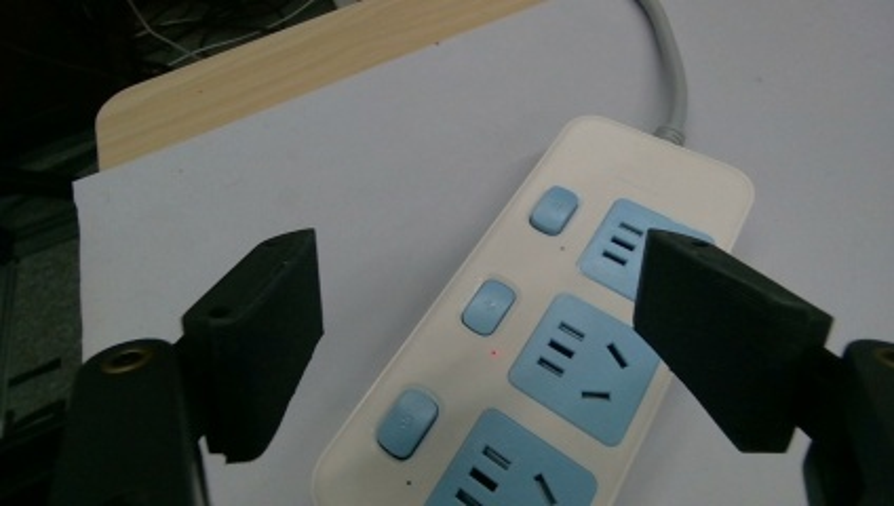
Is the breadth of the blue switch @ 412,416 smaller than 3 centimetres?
Yes.
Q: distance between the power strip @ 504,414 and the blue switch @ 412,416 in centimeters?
2.5 centimetres.
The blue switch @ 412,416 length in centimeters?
1.8 centimetres.
